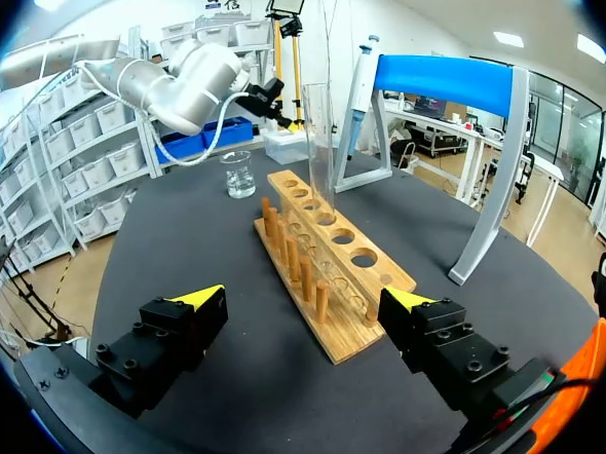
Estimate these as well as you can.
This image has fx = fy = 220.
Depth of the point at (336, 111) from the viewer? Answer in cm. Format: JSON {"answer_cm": 245.4}
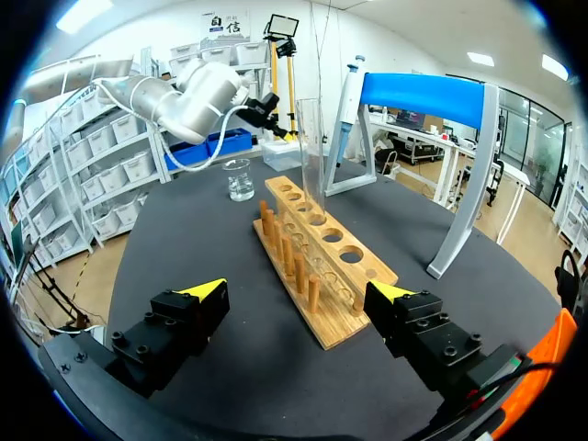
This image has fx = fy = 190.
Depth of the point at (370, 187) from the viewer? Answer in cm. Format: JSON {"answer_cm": 45.1}
